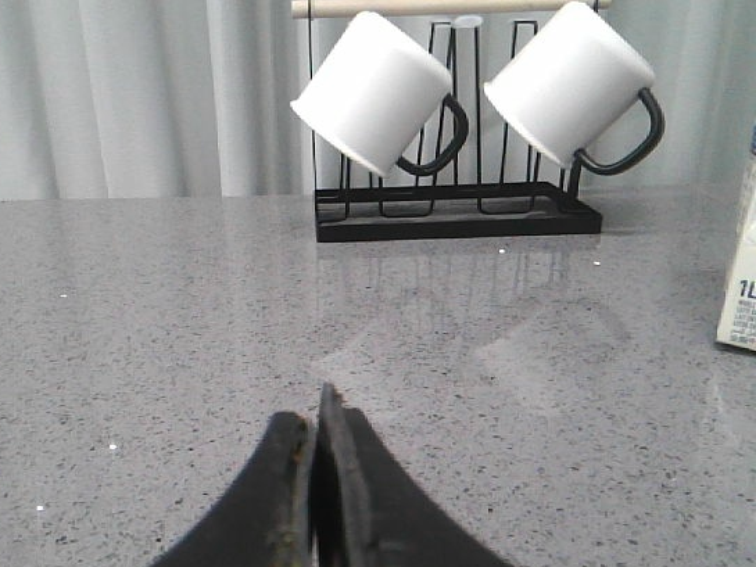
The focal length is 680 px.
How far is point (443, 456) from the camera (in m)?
0.277
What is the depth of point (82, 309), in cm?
43.3
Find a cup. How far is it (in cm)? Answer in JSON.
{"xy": [378, 85], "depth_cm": 47.6}
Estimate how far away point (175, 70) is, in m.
0.666
